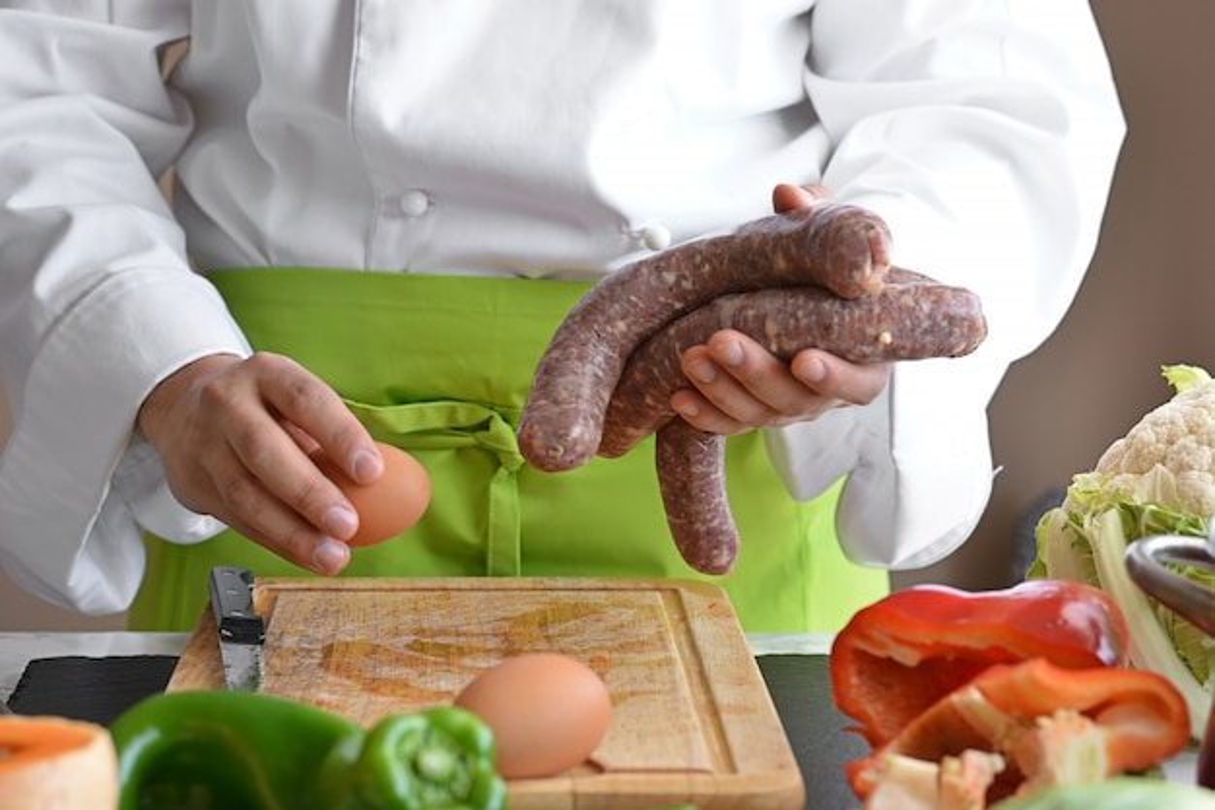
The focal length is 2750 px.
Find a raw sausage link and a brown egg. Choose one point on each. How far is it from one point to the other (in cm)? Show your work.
Raw sausage link: pixel (794, 331), depth ≈ 116.6 cm
Brown egg: pixel (540, 711), depth ≈ 102.1 cm
Offset in the image plane ≈ 17.9 cm
Depth offset = 116.6 - 102.1 = 14.5 cm
Straight-line distance = sqrt(offset in the image plane^2 + depth offset^2) = sqrt(17.9^2 + 14.5^2) = 23.0 cm
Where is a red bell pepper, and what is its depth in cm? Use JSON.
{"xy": [1029, 733], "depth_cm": 94.2}
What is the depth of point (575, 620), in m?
1.282
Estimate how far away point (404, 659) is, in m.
1.223
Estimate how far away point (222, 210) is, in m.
1.436
